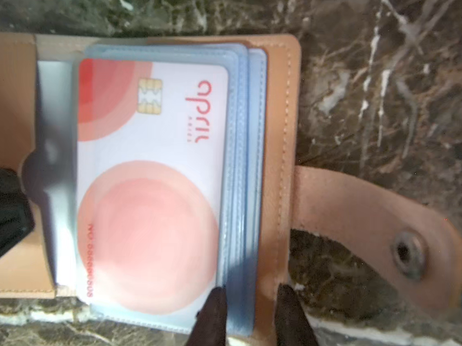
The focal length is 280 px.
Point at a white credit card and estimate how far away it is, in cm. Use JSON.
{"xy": [152, 109], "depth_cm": 8.6}
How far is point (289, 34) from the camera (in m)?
0.101
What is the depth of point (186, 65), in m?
0.084
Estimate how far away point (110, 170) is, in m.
0.089
